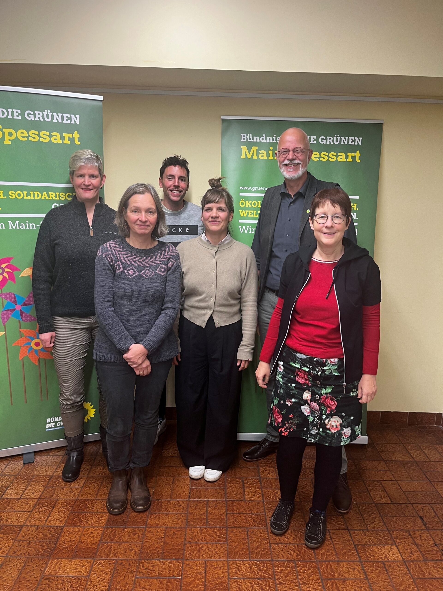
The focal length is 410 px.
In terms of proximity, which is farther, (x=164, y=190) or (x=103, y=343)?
(x=164, y=190)

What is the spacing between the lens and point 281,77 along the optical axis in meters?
2.57

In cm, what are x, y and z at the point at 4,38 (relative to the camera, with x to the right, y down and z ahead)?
(-125, -148, 238)

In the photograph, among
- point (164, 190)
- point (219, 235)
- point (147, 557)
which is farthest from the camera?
point (164, 190)

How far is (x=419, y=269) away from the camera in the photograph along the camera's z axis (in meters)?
3.11

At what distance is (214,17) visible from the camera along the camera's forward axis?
7.93 ft

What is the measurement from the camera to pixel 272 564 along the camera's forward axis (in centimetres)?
189

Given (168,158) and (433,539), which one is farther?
(168,158)

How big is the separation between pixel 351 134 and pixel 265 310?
1367mm

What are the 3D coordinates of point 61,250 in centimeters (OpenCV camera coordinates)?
(-90, -25, 233)

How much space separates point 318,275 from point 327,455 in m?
0.84

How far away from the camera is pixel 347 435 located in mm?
1889

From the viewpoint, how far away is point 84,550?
6.39 feet

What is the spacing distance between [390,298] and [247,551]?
204cm

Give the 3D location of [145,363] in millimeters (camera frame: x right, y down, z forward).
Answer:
(-380, 339, 2061)

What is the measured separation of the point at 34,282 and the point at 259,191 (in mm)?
1570

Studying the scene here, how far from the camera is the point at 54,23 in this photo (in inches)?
94.1

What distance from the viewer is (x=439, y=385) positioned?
10.7ft

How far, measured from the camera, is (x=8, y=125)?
239 cm

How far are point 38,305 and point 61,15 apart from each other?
5.50 ft

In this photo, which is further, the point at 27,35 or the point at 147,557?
the point at 27,35

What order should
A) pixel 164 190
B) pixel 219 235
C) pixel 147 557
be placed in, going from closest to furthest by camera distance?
pixel 147 557, pixel 219 235, pixel 164 190

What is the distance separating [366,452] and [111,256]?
2184 millimetres
